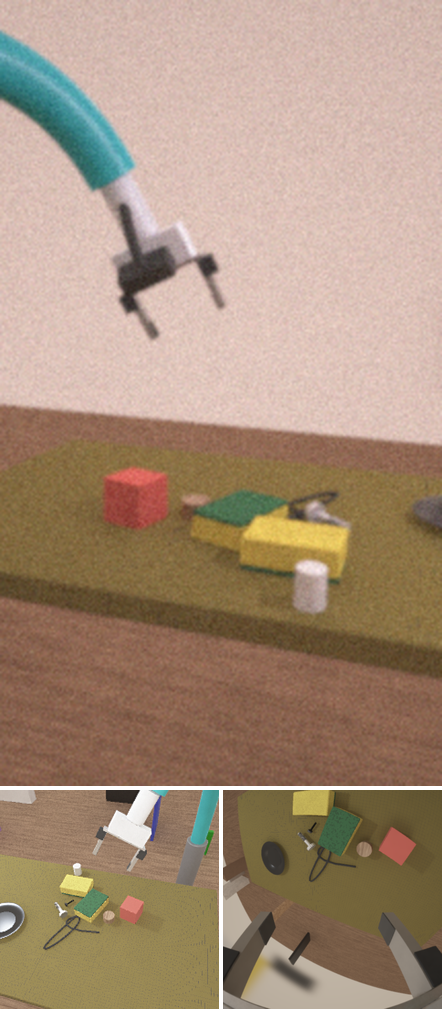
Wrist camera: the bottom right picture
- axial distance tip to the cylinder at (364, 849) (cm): 20.7
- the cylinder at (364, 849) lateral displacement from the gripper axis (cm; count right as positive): +8.9
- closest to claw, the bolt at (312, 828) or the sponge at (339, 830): sponge
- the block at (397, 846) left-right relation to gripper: right
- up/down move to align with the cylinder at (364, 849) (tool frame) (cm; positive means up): +5.5
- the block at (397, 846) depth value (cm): 18.8
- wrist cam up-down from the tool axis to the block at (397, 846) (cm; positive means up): +6.8
